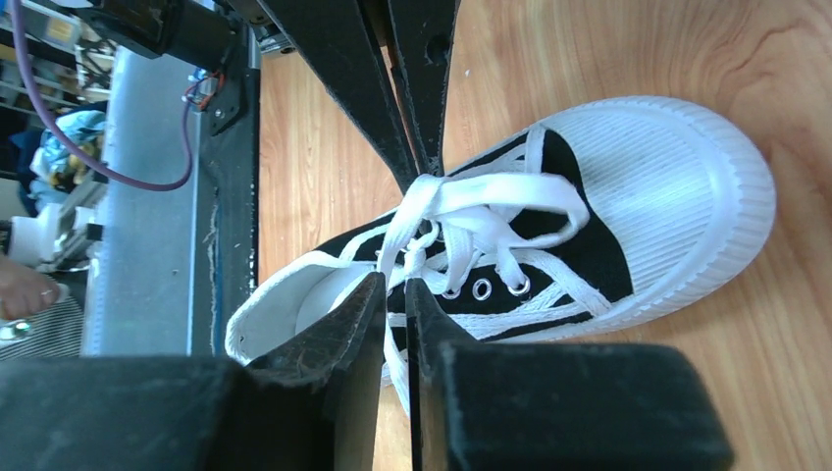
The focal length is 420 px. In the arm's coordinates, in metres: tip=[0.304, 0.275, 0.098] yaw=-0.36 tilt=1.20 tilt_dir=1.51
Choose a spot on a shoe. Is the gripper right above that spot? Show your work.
Shoe: at (604, 216)
Going straight down, the gripper lands at: (504, 296)
Offset right in the image ~ 0.063 m
Offset up in the image ~ 0.023 m
Image right, in the arm's axes = (cos(yaw), sin(yaw)) = (cos(-0.36), sin(-0.36)) = (0.936, -0.352)
Image up, in the arm's axes = (-sin(yaw), cos(yaw)) = (0.352, 0.936)
Move = offset right * image right + offset up * image up = 0.063 * (0.936, -0.352) + 0.023 * (0.352, 0.936) = (0.067, -0.001) m
Target = tip + move = (0.304, 0.275) + (0.067, -0.001) = (0.371, 0.274) m
Length of the move = sqrt(0.067**2 + (-0.001)**2) = 0.067 m
Lined up (within 0.02 m)? 0.067 >= 0.02, so no
